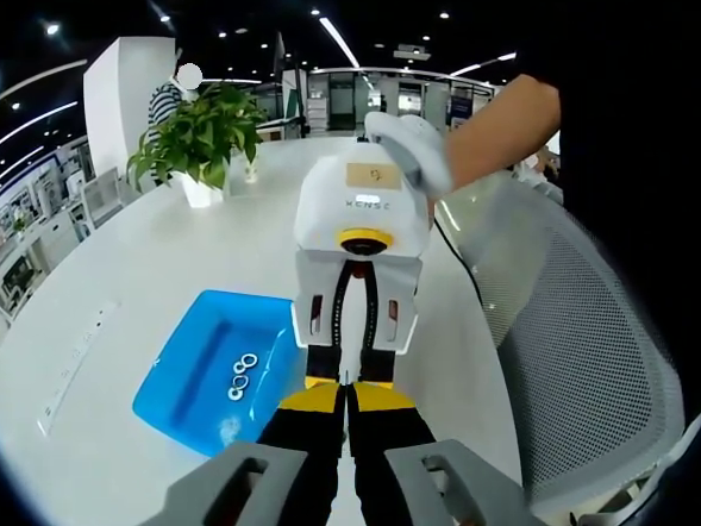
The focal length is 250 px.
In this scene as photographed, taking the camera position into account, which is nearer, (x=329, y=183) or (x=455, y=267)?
(x=329, y=183)

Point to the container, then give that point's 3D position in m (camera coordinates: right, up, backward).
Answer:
(186, 382), at (-0.173, -0.126, -0.202)

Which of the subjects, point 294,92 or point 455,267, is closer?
point 455,267

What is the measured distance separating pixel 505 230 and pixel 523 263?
0.074 m

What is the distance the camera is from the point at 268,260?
39.8 centimetres

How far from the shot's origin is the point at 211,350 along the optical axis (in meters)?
0.244

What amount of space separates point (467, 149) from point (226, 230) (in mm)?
476

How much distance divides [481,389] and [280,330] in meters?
0.227

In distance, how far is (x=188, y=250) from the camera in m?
0.428

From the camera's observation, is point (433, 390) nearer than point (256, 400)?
No

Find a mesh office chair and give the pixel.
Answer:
(577, 377)

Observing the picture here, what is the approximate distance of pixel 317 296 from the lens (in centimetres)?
16.5

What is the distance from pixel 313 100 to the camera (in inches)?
210.69

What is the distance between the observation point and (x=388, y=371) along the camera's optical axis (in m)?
0.153

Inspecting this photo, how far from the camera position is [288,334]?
0.753 feet

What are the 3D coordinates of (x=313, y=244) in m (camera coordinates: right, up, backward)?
(-0.019, 0.010, -0.132)

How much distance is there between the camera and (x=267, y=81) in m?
4.347

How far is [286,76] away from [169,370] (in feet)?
6.822

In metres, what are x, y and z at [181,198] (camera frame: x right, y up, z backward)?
(-0.587, 0.232, -0.713)
